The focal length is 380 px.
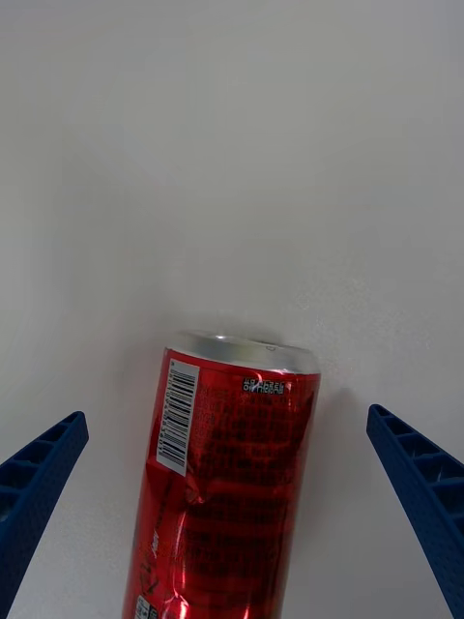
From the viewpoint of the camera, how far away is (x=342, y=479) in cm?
15.2

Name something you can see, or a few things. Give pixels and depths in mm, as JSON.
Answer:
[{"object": "can", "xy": [224, 484], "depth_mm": 107}]

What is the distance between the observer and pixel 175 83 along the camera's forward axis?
0.16 meters

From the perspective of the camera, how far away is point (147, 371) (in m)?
0.16

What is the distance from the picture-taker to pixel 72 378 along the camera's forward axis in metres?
0.16

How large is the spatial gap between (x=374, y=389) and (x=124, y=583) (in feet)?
0.42

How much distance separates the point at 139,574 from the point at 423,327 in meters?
0.14

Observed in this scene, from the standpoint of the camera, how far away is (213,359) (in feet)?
0.36

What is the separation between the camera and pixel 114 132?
16.1 centimetres

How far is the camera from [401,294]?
15.5 centimetres

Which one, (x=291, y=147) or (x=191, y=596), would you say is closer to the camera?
(x=191, y=596)

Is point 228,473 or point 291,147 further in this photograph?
point 291,147

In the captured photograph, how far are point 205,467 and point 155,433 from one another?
0.02 meters

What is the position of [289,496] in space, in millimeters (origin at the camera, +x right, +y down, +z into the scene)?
(17, 55, 112)

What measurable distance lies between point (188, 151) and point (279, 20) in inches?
2.71

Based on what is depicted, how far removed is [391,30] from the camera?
0.526 feet

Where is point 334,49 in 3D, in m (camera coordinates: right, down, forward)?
(0.044, -0.112, 0.160)
